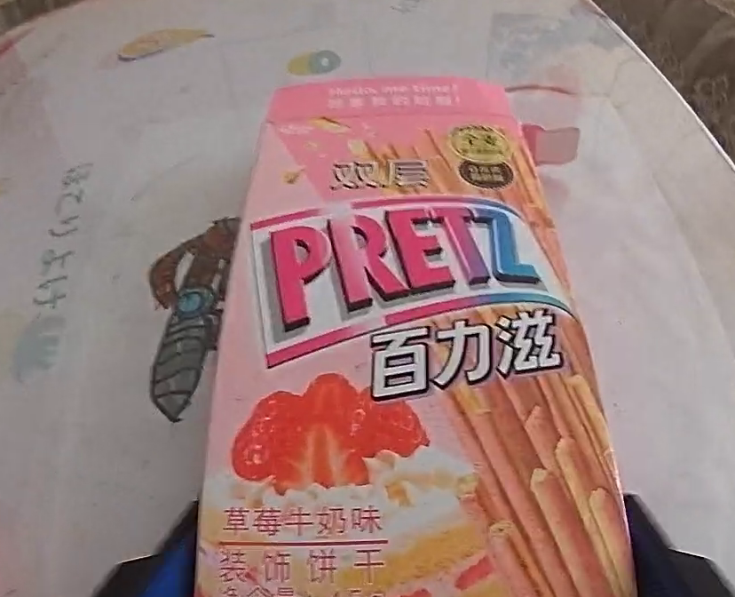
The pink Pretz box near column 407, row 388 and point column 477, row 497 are 2.6 cm apart.
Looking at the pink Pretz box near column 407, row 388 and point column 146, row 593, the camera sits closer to point column 146, row 593.
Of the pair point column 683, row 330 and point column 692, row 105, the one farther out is point column 692, row 105.
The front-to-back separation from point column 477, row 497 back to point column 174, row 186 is 10.6 cm.
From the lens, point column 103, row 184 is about 20.6 cm away.
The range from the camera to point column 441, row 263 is 12.7 cm.
